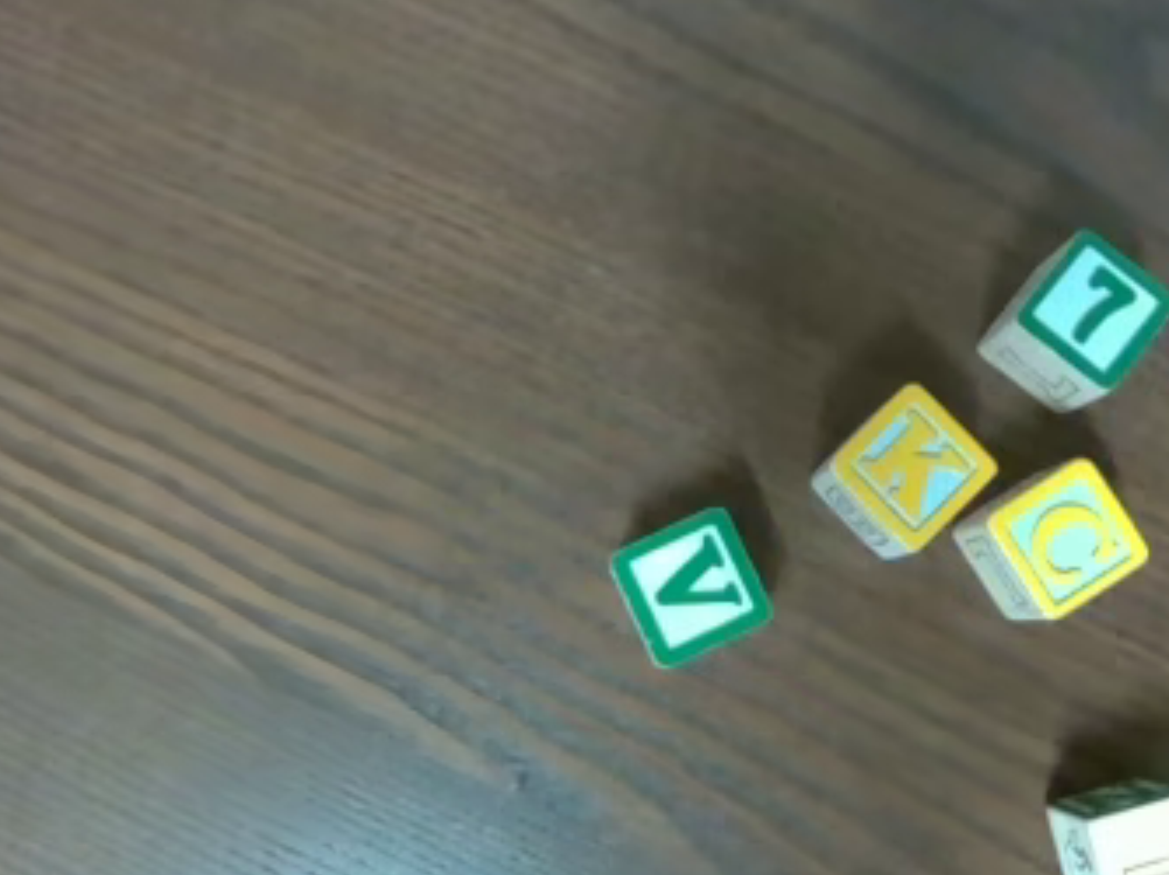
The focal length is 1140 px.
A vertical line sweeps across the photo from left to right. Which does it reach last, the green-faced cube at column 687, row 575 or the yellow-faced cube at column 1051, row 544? the yellow-faced cube
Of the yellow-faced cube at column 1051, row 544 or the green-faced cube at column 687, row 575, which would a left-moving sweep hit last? the green-faced cube
